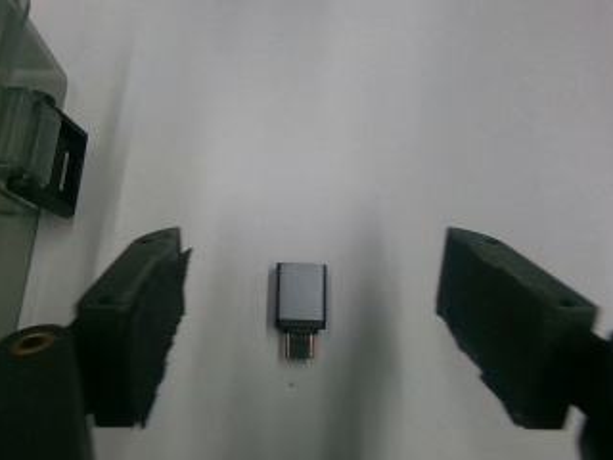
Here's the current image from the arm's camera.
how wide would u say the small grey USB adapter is Maybe 14 mm.
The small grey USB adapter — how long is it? Roughly 27 mm.
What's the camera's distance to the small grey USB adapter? Roughly 118 mm from the viewpoint.
